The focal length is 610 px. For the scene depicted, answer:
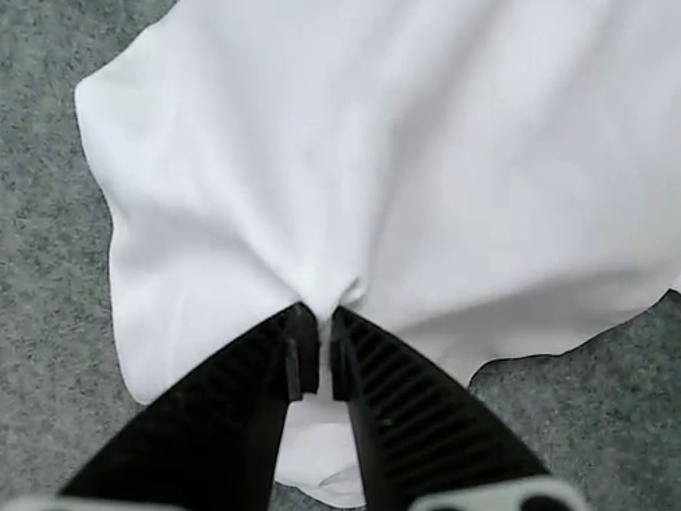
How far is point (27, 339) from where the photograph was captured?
10.08 inches

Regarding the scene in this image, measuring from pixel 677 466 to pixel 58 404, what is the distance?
10.33 inches

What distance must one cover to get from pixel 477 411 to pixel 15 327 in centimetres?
22.1

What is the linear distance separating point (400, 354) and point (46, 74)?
0.20 metres

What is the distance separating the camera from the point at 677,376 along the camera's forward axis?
259mm

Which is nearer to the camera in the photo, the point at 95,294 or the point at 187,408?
the point at 187,408

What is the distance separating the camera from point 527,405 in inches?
10.26

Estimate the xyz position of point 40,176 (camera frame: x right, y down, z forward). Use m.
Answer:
(-0.121, -0.032, 0.247)

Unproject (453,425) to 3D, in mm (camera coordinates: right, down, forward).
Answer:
(17, 26, 96)

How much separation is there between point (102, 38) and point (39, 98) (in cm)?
3.5

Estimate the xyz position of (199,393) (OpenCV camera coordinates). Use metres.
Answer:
(-0.023, 0.023, 0.103)

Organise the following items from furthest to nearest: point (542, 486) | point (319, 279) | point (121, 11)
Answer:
point (121, 11) → point (319, 279) → point (542, 486)

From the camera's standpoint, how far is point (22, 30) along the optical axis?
0.24 m

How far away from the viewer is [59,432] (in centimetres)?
26.2

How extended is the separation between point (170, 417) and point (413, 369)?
1.65 inches

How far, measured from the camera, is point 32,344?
0.26 m

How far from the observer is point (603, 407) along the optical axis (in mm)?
261

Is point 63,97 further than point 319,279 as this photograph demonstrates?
Yes

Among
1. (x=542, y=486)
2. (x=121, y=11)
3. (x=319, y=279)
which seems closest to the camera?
(x=542, y=486)

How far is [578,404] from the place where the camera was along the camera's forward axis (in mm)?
260

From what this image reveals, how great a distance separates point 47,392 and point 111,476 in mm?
200

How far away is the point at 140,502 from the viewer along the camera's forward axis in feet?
0.27

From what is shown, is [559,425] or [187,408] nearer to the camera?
[187,408]
